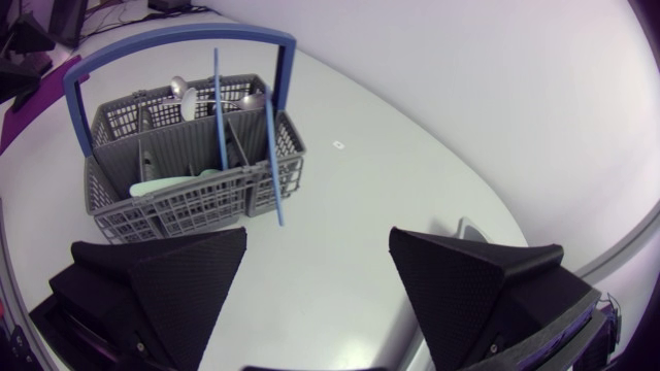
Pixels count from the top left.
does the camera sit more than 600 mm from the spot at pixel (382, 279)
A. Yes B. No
B. No
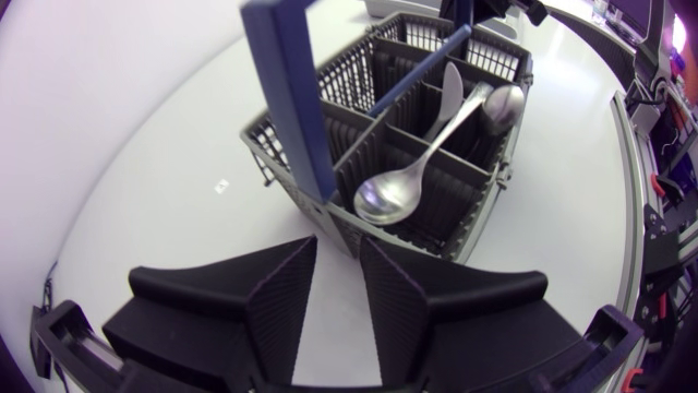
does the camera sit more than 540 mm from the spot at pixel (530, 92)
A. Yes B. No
B. No
